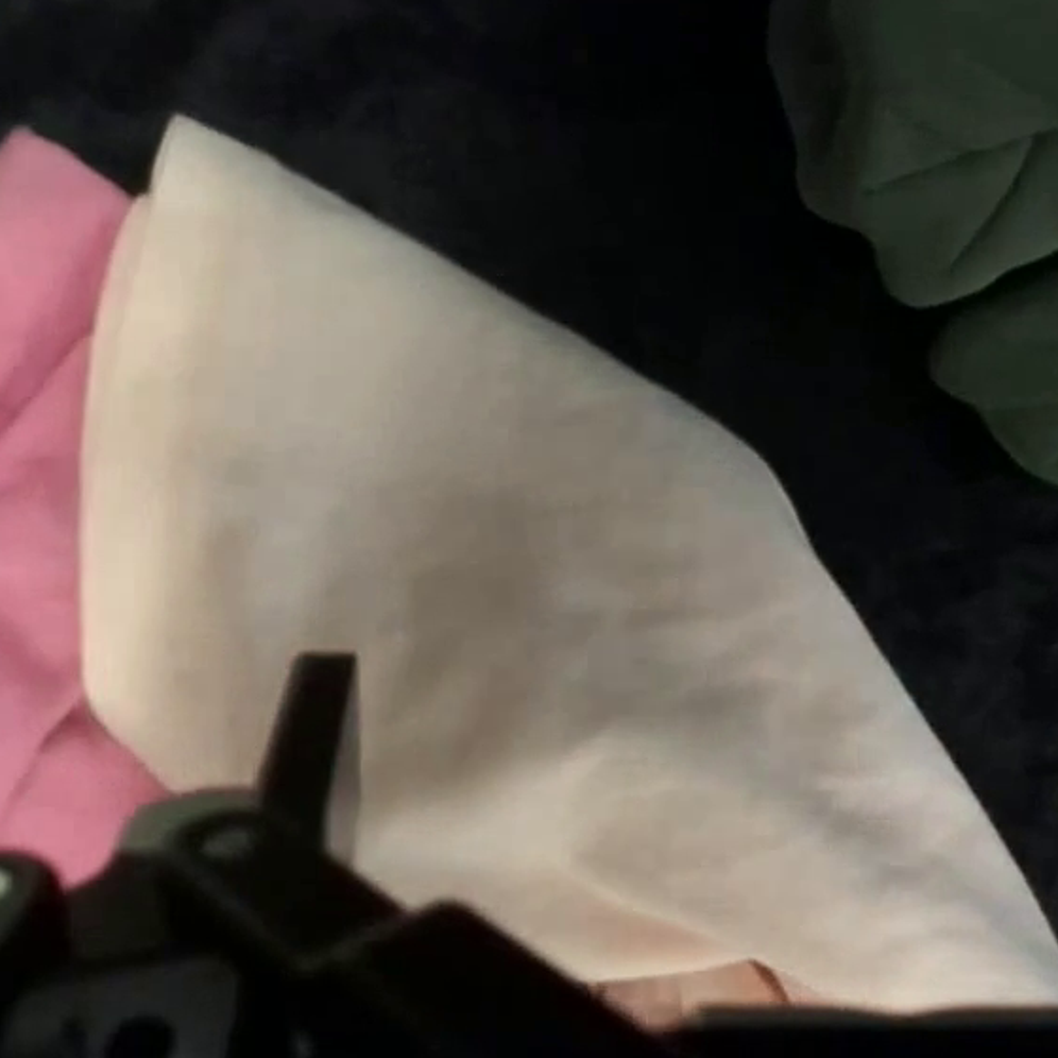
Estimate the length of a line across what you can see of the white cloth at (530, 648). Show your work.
Actual span ≈ 19.8 cm
Opposite edges: (92, 400), (1056, 947)
Span in the image = √((1056 − 92)² + (947 − 400)²) = 1108 px
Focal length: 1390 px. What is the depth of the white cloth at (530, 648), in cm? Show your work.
Distance from the camera = focal length × actual span ÷ span in the image = 1390 × 19.8 ÷ 1108 = 24.8 cm
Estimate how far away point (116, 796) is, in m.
0.250
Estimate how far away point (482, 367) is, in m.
0.238
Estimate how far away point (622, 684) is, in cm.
23.3
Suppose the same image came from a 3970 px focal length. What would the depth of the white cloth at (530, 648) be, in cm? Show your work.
Distance from the camera = focal length × actual span ÷ span in the image = 3970 × 19.8 ÷ 1108 = 70.9 cm
